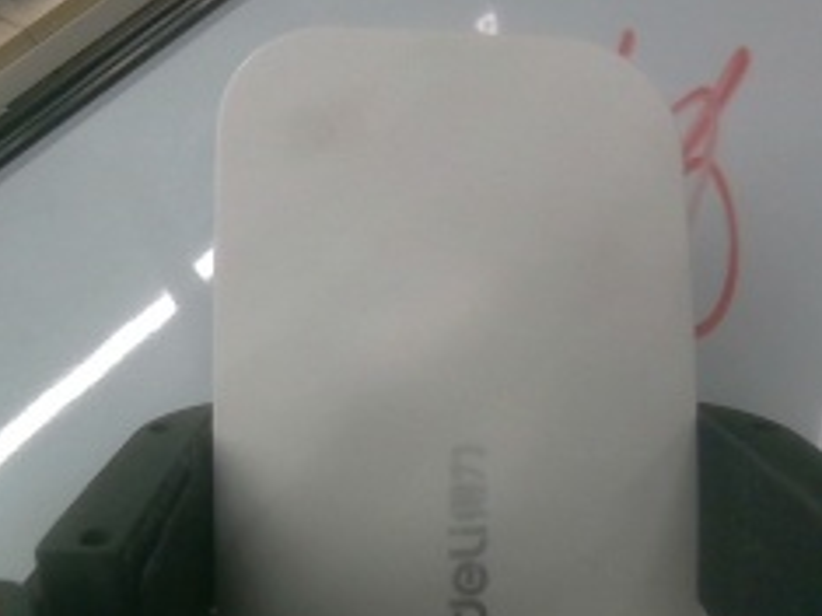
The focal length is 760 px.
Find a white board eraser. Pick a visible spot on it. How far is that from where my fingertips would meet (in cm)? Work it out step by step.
Where the fingertips would meet: at (446, 460), depth ≈ 11.4 cm
White board eraser: at (456, 348), depth ≈ 9.7 cm
Forward = object depth − fingertip depth = 9.7 − 11.4 = -1.7 cm
Right of the fingertips ≈ 0.0 cm
Down from the fingertips ≈ -1.5 cm
Distance = √(forward² + right² + down²) = √((-1.7)² + 0.0² + (-1.5)²) = 2.3 cm
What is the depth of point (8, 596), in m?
0.069
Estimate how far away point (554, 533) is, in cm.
9.6
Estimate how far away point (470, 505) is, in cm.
9.5
